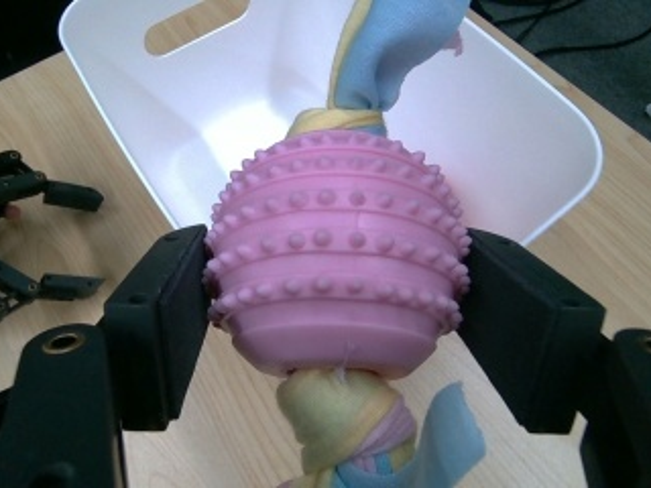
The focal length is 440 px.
- Tell me which of the bin near column 525, row 112 and the ball near column 338, row 253 sits nearer to the lens.
= ball
- Is the spot at column 96, row 188 further away from the camera than the spot at column 515, row 344? (yes/no)
= yes
- Does the spot at column 25, row 251 lie farther from the camera than the spot at column 444, row 224? (yes/no)
= yes
- I need to know: is the spot at column 462, row 285 nearer the camera than the spot at column 21, row 208 is? (yes/no)
= yes
